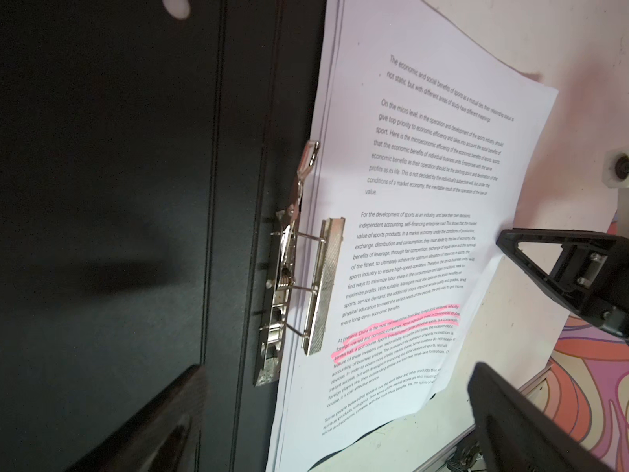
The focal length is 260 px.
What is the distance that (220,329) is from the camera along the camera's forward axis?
13.8 centimetres

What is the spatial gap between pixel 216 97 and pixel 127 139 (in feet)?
0.113

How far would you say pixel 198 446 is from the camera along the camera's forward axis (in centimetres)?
15.6

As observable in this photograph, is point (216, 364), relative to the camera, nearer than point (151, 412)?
No

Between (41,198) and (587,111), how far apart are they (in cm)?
45.0

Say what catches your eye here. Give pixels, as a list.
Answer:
- metal clip [300,286]

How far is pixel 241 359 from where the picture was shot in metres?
0.151

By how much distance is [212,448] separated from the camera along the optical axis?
0.161 metres

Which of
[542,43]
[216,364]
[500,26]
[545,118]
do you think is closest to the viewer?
[216,364]

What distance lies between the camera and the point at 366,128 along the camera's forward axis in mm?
140

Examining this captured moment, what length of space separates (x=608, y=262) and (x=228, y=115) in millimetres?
301

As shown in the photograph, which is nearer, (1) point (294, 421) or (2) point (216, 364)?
(2) point (216, 364)

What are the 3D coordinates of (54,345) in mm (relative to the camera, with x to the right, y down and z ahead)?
(-97, 38, 107)

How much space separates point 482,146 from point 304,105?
15.6cm

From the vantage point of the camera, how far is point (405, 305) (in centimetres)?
21.2

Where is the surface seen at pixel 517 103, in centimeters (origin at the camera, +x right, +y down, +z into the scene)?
(16.6, -10.1, 20.1)

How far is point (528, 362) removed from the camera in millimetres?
487

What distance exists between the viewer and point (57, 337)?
10.6 centimetres
